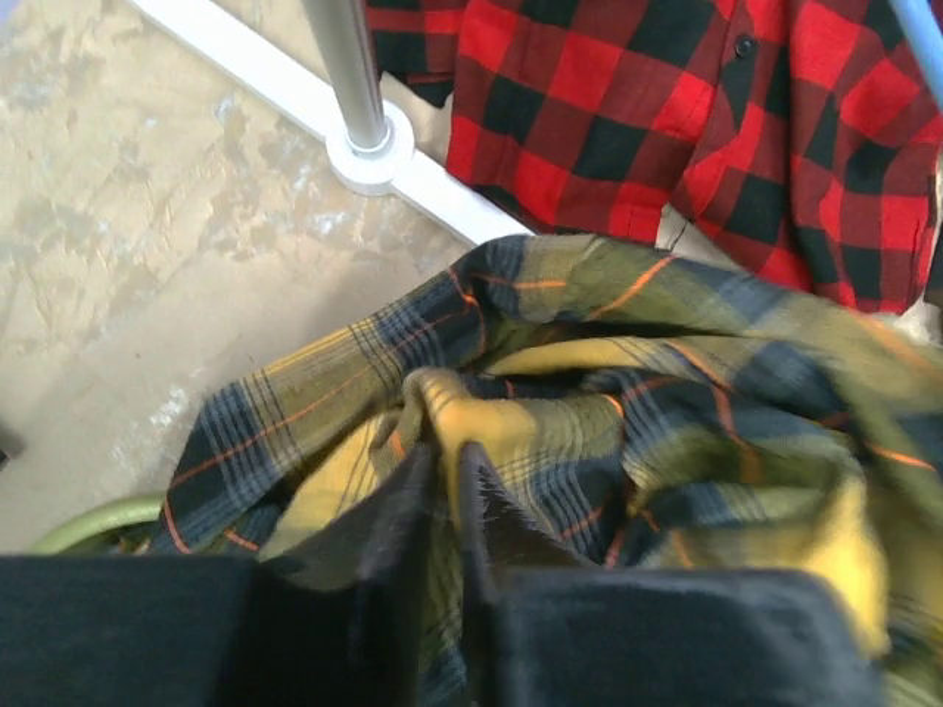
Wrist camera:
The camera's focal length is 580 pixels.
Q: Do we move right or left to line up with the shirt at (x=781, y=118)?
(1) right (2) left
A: (1) right
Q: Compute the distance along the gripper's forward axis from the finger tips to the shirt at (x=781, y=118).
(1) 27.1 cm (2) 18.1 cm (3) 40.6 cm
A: (1) 27.1 cm
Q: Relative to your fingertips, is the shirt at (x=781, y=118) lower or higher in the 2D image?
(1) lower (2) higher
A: (2) higher
